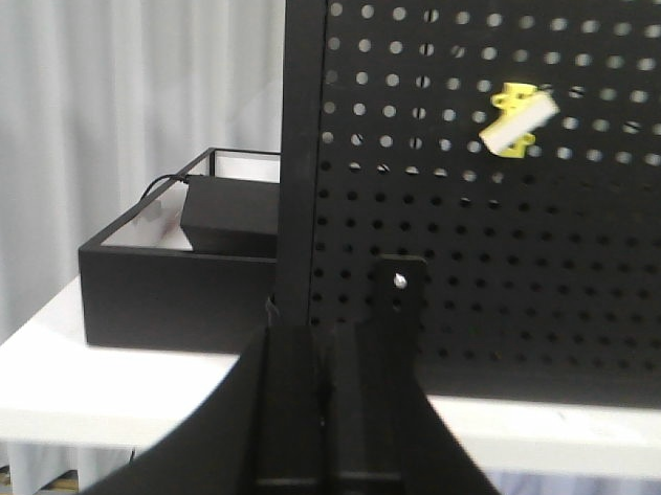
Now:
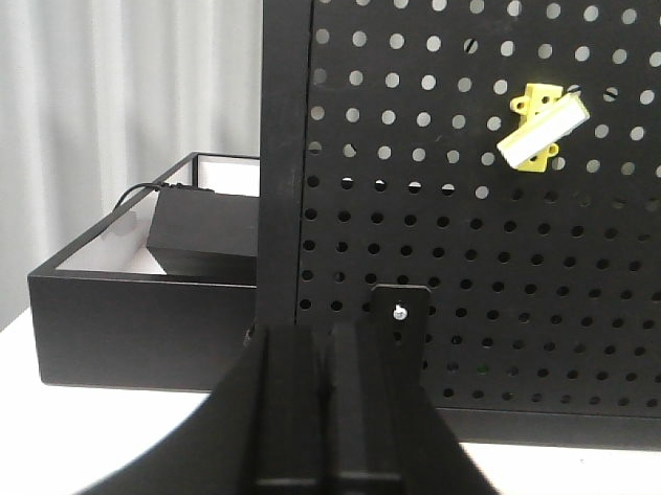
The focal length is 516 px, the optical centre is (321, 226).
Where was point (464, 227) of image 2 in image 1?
[455, 206]
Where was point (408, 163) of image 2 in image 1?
[406, 150]
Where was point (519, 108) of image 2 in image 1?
[498, 103]
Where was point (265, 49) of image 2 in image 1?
[286, 54]
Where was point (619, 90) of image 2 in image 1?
[584, 88]
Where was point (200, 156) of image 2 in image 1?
[217, 151]
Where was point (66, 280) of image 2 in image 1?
[110, 255]
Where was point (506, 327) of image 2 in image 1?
[492, 294]
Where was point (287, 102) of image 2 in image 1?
[304, 98]
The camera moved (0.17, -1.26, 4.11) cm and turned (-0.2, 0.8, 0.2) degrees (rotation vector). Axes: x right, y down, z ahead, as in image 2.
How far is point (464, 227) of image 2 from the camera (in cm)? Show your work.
In image 1: (455, 206)
Lens distortion: small
With the camera's turn undone = (455, 206) rotated by (0.2, -0.8, -0.2) degrees = (447, 204)
Disparity in y = 204 - 227 = -23 px
Pixels from centre = 204 - 226 = -22 px
Depth = (focal length * move down - pixels from centre * move ahead) / disparity = (516 * (-1.26) - (-22) * 4.11) / (-23) = (-650.16 - (-90.42)) / (-23) = -559.74 / (-23) = 24.3 cm
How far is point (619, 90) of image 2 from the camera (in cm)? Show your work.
In image 1: (584, 88)
Lens distortion: small
With the camera's turn undone = (584, 88) rotated by (0.2, -0.8, -0.2) degrees = (575, 86)
Disparity in x = 575 - 619 = -44 px
Pixels from centre = 575 - 321 = 254 px
Depth = (focal length * move right - pixels from centre * move ahead) / disparity = (516 * 0.17 - 254 * 4.11) / (-44) = (87.72 - 1043.94) / (-44) = -956.22 / (-44) = 21.7 cm
